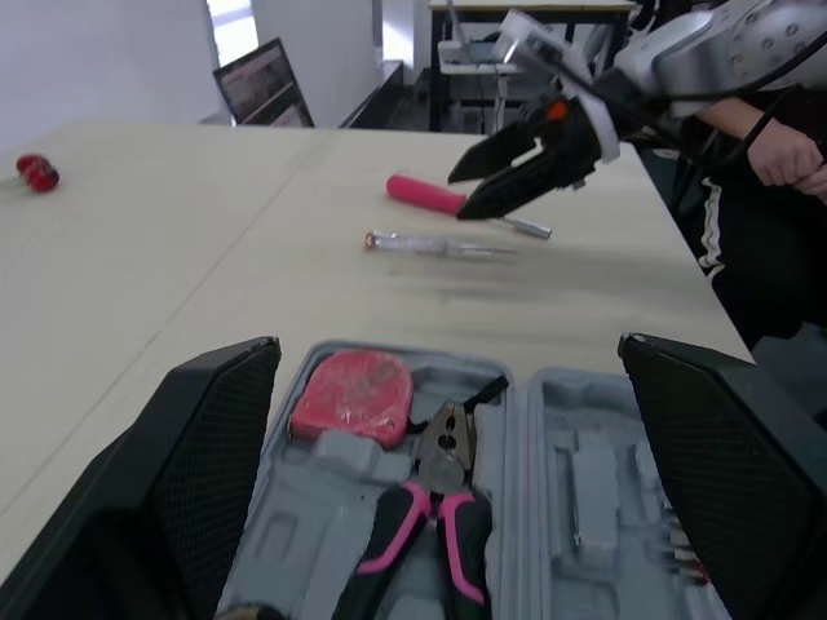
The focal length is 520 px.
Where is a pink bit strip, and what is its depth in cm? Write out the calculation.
Pixel: (420, 506)
Edge pixels: (376, 571), (421, 490)
Span in pixels = √((421 - 376)² + (571 - 490)²) = 93 px
True span ≈ 4.2 cm
Depth = focal length × true span / span in pixels = 520 × 4.2 / 93 = 23.5 cm
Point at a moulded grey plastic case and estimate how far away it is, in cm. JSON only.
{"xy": [566, 472], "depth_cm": 25.5}
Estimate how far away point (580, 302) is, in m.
0.388
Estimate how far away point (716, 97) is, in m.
0.300
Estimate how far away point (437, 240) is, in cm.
46.3
